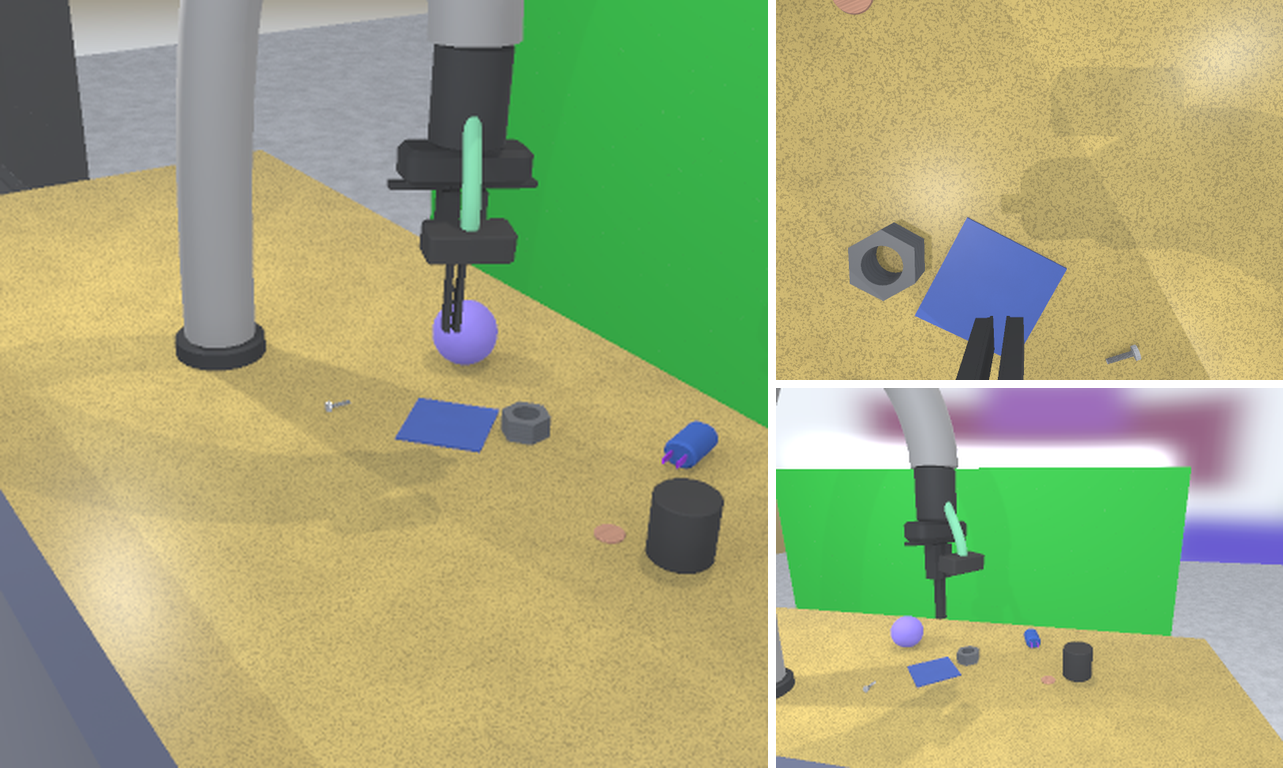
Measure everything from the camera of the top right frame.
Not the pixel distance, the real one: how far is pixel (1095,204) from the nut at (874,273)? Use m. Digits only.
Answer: 0.150
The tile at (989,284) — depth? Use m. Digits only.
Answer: 0.202
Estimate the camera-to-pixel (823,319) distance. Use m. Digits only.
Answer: 0.201
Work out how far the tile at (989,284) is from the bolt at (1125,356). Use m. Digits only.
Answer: 0.109
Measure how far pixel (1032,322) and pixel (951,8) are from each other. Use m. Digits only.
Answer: 0.212
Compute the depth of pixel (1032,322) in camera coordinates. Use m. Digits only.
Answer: 0.207
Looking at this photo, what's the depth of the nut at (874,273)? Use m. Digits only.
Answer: 0.188
